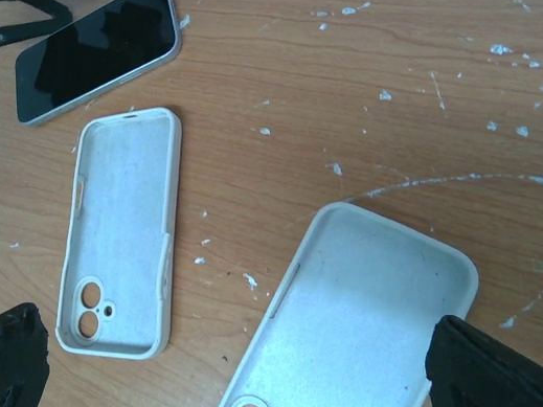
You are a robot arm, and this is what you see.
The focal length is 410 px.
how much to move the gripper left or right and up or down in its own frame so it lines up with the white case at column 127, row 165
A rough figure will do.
Move the gripper 7 centimetres left and 4 centimetres down.
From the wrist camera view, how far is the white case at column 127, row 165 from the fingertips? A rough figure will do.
Roughly 20 centimetres.
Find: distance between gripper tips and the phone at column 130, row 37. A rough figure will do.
It measures 26 centimetres.
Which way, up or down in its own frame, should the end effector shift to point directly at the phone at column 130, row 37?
In the gripper's own frame, the vertical direction toward the phone at column 130, row 37 is up.
